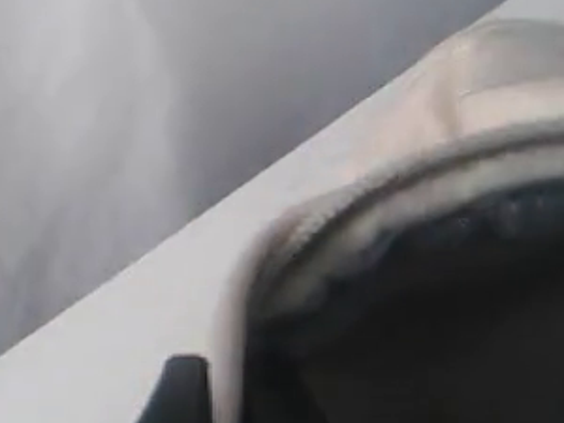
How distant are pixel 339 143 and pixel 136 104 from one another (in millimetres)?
144

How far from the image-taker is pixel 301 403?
0.334ft

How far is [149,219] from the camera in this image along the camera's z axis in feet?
2.13

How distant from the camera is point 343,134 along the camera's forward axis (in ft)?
2.12

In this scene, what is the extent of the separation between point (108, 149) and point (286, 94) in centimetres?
13.9

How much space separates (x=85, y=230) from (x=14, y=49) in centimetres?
14.9

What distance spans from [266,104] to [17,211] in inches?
7.41

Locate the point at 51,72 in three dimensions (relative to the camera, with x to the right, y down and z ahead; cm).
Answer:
(-13.8, -8.4, 54.5)

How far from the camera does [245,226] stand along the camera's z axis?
589mm

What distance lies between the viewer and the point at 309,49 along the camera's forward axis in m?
0.65

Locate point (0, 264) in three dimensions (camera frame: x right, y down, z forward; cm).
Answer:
(-18.4, 3.5, 59.7)

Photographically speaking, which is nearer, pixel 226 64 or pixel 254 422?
pixel 254 422

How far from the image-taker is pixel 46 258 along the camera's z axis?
617 mm

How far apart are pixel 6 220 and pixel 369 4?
29.5 cm

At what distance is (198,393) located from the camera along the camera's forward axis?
10.3cm

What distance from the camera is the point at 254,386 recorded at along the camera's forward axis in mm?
105

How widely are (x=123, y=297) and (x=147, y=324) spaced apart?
3.3 centimetres

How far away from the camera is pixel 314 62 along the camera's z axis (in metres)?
0.66

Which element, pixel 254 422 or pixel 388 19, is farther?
pixel 388 19

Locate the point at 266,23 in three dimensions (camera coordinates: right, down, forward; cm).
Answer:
(-1.1, -12.6, 61.8)
